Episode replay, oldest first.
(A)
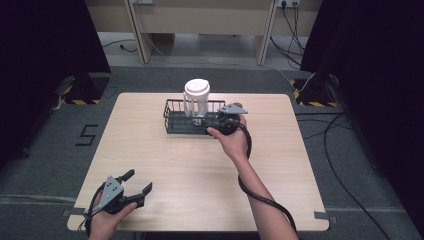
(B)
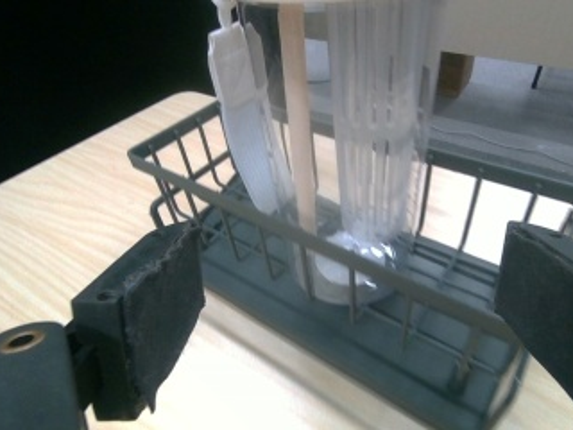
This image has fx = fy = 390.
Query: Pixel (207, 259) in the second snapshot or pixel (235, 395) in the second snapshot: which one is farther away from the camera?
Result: Pixel (207, 259) in the second snapshot
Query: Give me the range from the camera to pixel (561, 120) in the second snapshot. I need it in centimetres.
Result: About 152.4 cm
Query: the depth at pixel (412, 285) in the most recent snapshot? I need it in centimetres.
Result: About 14.6 cm
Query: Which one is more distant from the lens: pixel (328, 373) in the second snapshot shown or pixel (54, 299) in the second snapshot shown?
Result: Pixel (54, 299) in the second snapshot shown
